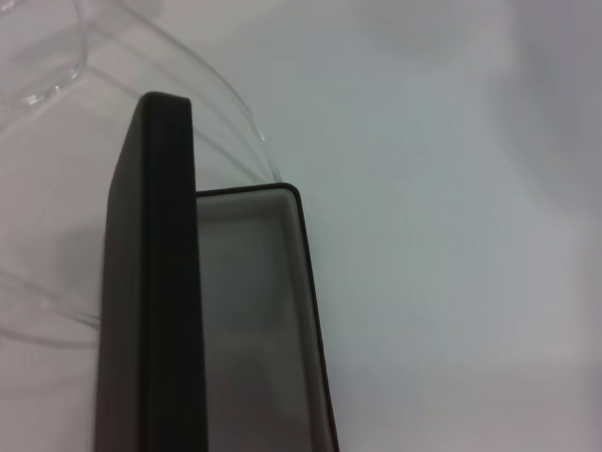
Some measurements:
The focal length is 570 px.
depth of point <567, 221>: 0.271 metres
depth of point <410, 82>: 0.310 metres
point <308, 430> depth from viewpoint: 0.221 metres
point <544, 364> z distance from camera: 0.238 metres
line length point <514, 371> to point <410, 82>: 0.158 metres
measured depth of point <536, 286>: 0.255 metres
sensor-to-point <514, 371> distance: 0.236 metres
